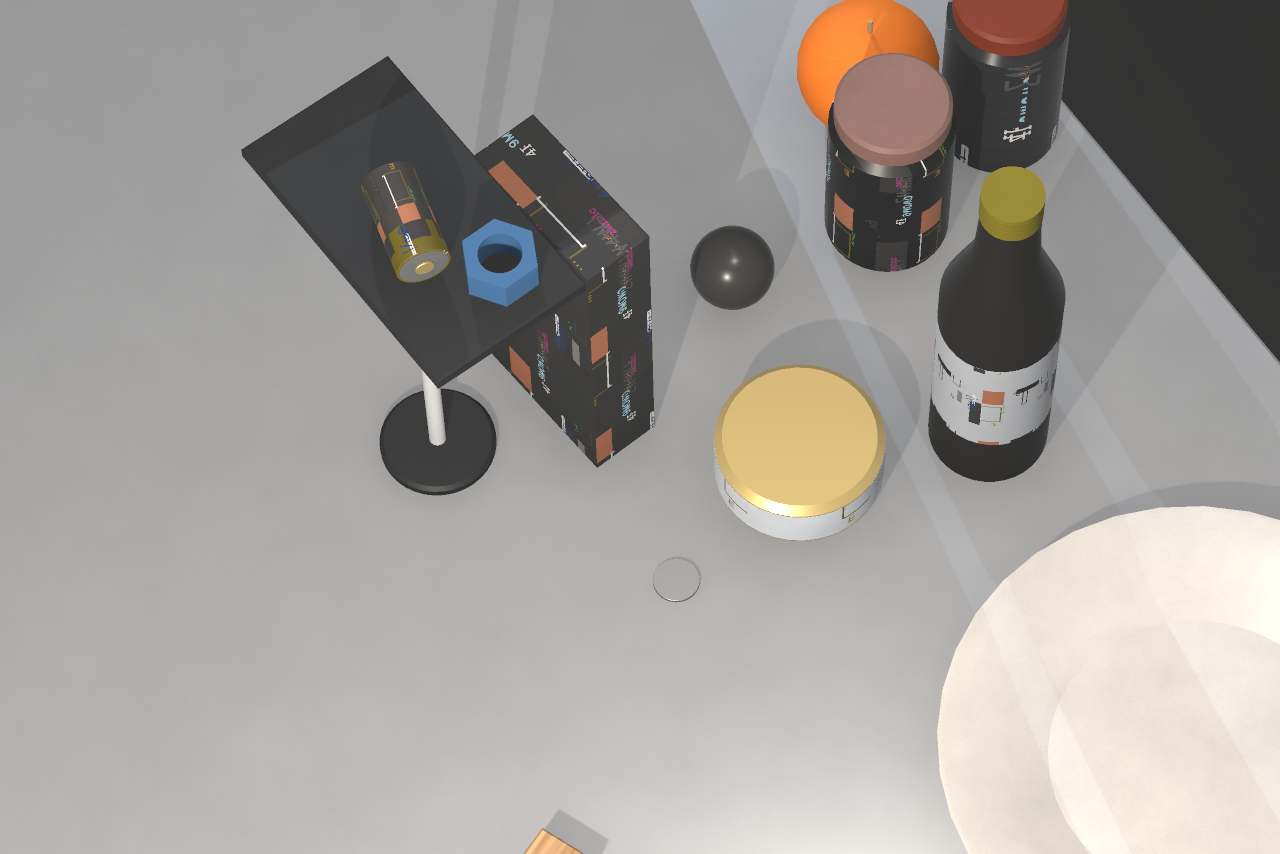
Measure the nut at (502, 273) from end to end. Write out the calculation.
Physical size ≈ 4.0 cm
Endpoints: (494, 219), (507, 305)
Size in the image = √((507 - 494)² + (305 - 219)²) = 87 px
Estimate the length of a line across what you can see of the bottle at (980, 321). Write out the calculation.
Physical size ≈ 5.9 cm
Endpoints: (937, 316), (1060, 331)
Size in the image = √((1060 - 937)² + (331 - 316)²) = 124 px
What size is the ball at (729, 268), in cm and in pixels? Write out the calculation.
Physical size ≈ 4.2 cm
Endpoints: (695, 286), (769, 249)
Size in the image = √((769 - 695)² + (286 - 249)²) = 83 px
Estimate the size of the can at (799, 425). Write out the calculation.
Physical size ≈ 8.9 cm
Endpoints: (799, 364), (799, 540)
Size in the image = 540 - 364 = 176 px
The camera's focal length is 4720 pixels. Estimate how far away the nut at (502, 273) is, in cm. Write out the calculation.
Distance from the camera = focal length · physical size / size in the image = 4720 · 4.0 / 87 = 217.0 cm
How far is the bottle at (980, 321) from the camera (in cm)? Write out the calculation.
Distance from the camera = focal length · physical size / size in the image = 4720 · 5.9 / 124 = 224.6 cm
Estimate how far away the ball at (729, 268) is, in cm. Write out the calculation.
Distance from the camera = focal length · physical size / size in the image = 4720 · 4.2 / 83 = 238.8 cm
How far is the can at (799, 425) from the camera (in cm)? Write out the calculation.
Distance from the camera = focal length · physical size / size in the image = 4720 · 8.9 / 176 = 238.7 cm
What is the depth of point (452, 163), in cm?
217.7
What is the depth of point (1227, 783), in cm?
227.1
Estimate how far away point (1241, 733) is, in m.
2.283
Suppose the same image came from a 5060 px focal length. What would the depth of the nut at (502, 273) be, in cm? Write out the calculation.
Distance from the camera = focal length · physical size / size in the image = 5060 · 4.0 / 87 = 232.6 cm
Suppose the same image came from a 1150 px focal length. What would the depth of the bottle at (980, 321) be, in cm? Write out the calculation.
Distance from the camera = focal length · physical size / size in the image = 1150 · 5.9 / 124 = 54.7 cm
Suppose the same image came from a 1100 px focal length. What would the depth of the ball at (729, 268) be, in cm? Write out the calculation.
Distance from the camera = focal length · physical size / size in the image = 1100 · 4.2 / 83 = 55.7 cm
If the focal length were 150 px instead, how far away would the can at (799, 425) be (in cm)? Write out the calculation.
Distance from the camera = focal length · physical size / size in the image = 150 · 8.9 / 176 = 7.6 cm
